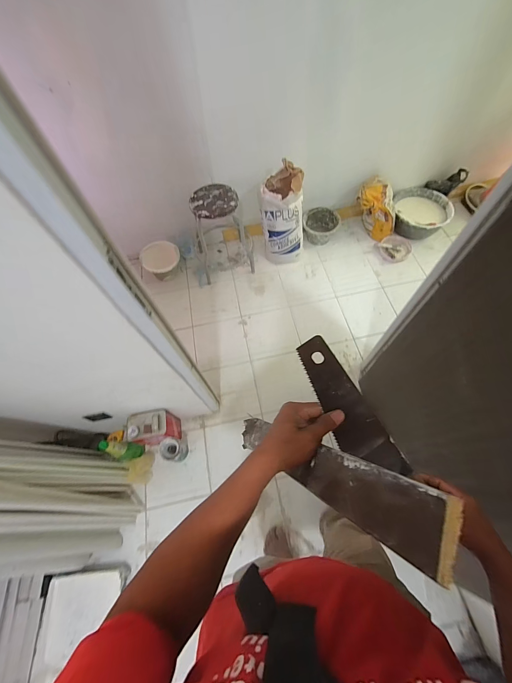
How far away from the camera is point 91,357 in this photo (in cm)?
128.9

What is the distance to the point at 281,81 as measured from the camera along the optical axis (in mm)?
1371

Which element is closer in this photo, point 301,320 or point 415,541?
point 415,541

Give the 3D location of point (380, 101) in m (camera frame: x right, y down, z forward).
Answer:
(0.728, -1.405, 1.604)

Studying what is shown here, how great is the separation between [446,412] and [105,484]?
143.0cm

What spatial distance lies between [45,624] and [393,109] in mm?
3053

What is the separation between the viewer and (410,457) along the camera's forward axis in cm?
109.1

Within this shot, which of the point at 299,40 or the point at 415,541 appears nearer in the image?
the point at 415,541

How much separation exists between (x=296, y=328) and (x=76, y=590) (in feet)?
5.289

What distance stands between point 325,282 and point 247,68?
116.5 centimetres

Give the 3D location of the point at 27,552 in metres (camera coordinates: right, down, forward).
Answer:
(-0.962, 0.885, 1.187)

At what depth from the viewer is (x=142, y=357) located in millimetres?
1394

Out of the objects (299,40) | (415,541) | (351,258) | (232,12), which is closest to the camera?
(415,541)

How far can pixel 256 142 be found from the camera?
152.7 centimetres

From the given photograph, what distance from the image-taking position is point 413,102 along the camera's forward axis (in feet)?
5.249

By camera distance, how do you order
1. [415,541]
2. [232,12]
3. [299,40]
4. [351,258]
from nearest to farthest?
[415,541] < [232,12] < [299,40] < [351,258]

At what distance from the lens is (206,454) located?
55.46 inches

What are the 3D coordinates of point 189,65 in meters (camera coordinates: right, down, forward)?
(-0.301, -1.247, 1.239)

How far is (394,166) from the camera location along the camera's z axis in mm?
1885

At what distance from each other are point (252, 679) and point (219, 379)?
1406mm

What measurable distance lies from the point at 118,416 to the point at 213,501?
3.900ft

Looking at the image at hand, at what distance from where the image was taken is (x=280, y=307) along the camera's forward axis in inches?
70.25

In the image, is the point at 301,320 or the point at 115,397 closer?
the point at 115,397
